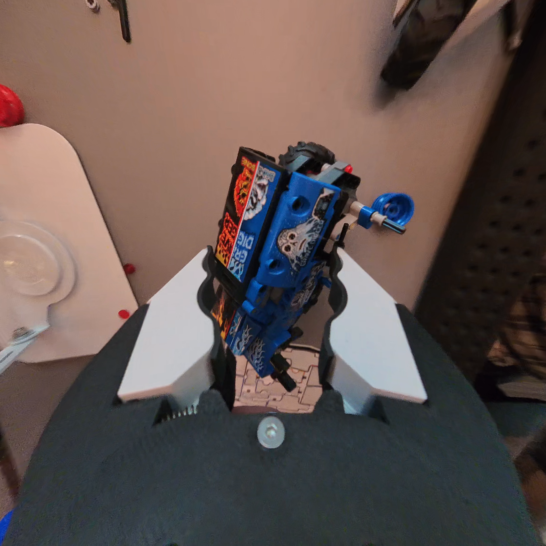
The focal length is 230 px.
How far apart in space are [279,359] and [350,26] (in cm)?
25.3

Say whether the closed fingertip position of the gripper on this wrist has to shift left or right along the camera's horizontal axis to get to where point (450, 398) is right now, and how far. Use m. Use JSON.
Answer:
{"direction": "right", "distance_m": 0.046}

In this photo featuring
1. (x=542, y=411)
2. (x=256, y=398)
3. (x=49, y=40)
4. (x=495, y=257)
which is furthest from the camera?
(x=542, y=411)

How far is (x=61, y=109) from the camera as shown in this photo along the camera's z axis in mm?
189

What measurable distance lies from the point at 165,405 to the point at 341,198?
0.115 metres

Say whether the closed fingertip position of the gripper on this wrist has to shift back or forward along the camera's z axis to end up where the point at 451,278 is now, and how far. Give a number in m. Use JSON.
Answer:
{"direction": "forward", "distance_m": 0.077}

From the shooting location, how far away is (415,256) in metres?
0.240

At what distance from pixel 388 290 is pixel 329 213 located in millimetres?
179

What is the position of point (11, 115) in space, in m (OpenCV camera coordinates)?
(-0.207, -0.125, 0.182)

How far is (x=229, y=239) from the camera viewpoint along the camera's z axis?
0.130 m

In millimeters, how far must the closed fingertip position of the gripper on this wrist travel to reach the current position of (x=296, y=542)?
129

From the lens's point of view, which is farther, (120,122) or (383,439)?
(120,122)

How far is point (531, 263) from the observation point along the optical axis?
0.223 metres

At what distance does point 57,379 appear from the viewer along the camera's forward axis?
0.283 meters

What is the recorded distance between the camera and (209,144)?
0.200m

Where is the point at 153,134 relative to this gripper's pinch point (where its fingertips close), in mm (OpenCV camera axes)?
(-102, -104, 45)

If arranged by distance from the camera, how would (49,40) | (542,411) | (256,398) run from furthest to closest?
(542,411)
(256,398)
(49,40)

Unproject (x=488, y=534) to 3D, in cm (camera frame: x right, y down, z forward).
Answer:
(3.5, 4.3, 3.8)

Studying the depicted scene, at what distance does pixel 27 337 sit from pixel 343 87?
376mm

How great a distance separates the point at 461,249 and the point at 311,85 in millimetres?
201

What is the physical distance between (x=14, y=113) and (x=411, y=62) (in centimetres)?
29.9

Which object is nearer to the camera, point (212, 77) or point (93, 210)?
point (212, 77)

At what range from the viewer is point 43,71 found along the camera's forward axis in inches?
7.08

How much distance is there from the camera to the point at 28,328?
0.818 feet

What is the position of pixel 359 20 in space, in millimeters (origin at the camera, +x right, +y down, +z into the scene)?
(65, -191, 173)

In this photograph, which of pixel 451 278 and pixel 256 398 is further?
pixel 256 398

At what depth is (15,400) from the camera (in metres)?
0.292
